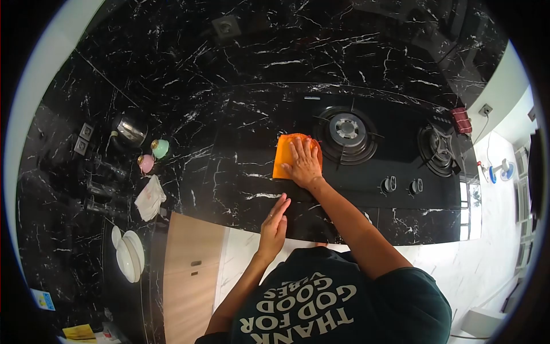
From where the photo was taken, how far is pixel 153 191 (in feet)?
2.07

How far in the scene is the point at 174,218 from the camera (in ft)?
2.51

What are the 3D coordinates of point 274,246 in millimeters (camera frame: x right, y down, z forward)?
(2, 164, 379)

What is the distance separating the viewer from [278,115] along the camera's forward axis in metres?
0.63

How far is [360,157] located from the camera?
507 mm

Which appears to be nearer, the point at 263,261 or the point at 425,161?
the point at 263,261

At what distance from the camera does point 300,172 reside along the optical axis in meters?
0.50

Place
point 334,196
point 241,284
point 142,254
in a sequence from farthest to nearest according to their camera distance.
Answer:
point 142,254, point 334,196, point 241,284

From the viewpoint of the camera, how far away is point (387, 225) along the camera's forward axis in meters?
0.44

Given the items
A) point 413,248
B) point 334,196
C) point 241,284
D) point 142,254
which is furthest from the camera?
point 413,248

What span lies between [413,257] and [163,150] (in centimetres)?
192.2

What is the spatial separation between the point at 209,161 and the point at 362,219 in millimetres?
543

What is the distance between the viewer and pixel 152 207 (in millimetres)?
608

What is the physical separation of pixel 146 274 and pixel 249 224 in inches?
22.74

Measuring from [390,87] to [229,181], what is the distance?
74.5 centimetres

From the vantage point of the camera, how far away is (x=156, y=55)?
0.52m

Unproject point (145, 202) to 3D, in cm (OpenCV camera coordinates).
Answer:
(-57.6, 12.7, 62.6)

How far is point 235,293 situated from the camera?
33.1 centimetres

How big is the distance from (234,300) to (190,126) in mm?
706

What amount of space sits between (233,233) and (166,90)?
116.4 cm

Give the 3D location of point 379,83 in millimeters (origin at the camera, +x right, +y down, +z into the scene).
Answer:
(427, -369, 550)

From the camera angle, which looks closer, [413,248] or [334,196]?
[334,196]

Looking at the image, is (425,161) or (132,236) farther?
(132,236)
